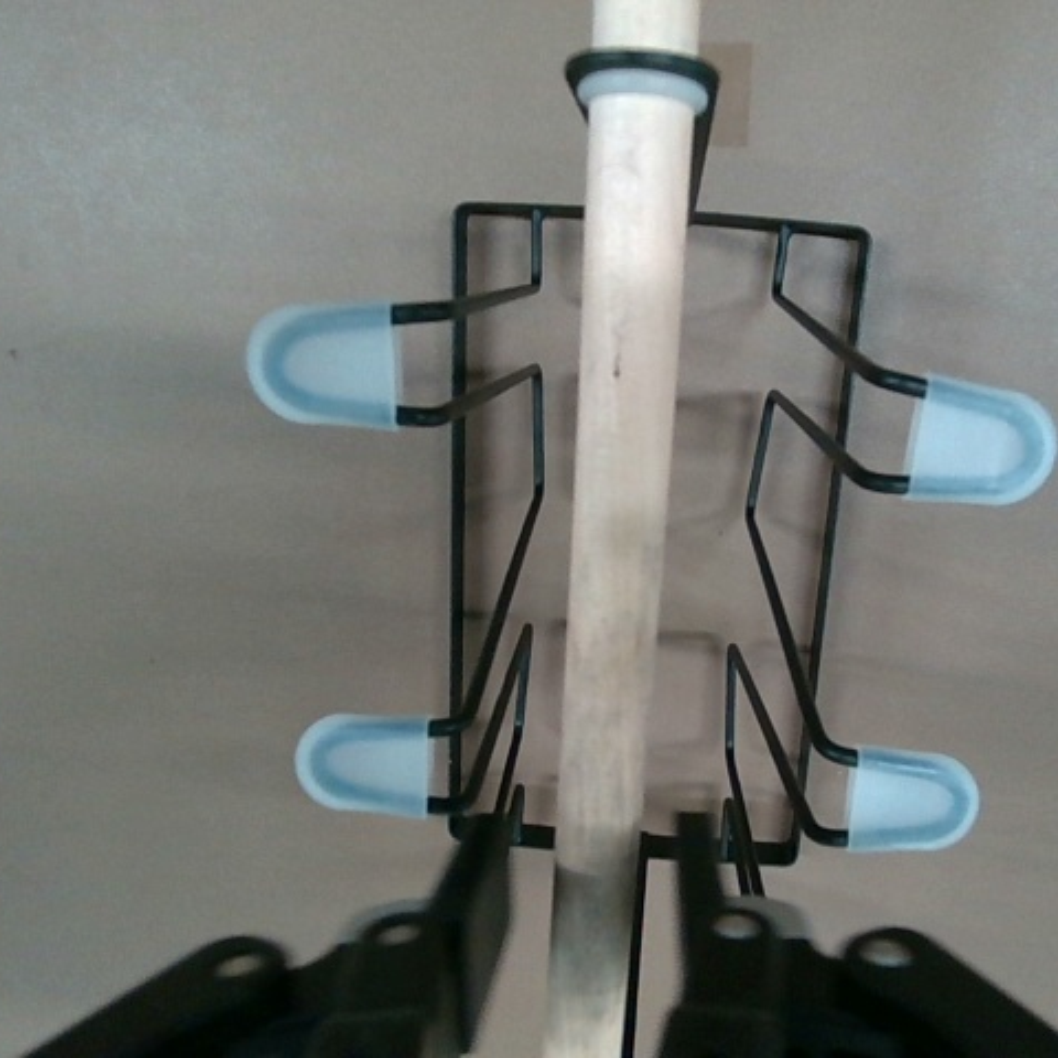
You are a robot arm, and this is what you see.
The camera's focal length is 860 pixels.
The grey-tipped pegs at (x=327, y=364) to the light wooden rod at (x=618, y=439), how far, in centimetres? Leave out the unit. 5.3
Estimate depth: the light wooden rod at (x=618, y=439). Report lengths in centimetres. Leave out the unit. 11.7
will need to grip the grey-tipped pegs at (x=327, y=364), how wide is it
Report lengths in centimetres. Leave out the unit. 2.4
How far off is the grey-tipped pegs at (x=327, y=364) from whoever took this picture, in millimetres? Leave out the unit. 136
